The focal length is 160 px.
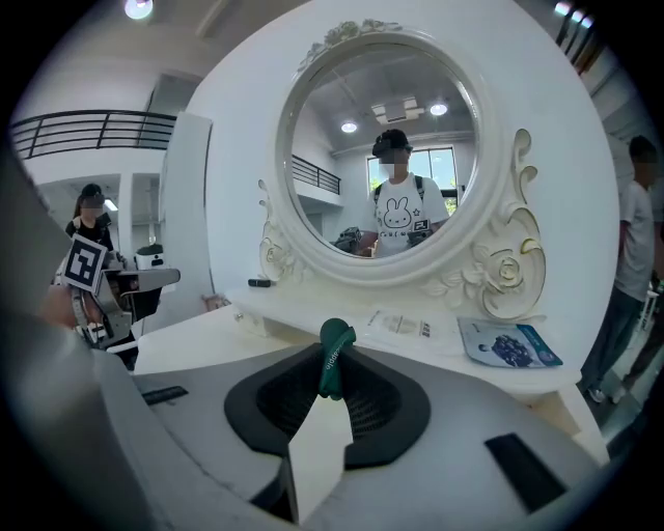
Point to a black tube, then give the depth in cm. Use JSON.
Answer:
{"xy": [260, 283], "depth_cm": 44.8}

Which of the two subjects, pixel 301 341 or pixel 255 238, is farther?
pixel 255 238

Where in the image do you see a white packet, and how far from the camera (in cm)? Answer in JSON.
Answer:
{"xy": [398, 324], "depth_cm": 22.9}

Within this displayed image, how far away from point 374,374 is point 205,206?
1.178 meters

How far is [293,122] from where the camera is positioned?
13.85 inches

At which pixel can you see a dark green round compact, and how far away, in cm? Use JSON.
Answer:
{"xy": [332, 357], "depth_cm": 9.5}

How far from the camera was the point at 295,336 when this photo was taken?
355 mm

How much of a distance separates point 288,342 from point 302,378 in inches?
11.47

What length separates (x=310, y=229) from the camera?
1.256ft

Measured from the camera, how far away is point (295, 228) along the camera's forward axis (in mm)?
361

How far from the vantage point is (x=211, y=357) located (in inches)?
10.22

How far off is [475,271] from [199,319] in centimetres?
70.6

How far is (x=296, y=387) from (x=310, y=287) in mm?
317

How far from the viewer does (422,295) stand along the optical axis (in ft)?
0.806

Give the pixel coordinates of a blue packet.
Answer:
[512, 343]

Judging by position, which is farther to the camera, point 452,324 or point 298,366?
point 452,324

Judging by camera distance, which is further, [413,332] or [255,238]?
[255,238]

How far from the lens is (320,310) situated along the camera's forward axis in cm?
30.4

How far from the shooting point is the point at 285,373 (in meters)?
0.066

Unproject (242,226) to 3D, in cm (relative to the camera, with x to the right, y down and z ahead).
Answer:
(-35.8, -15.4, 56.7)

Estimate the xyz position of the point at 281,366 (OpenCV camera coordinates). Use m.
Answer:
(-0.026, 0.053, 0.072)
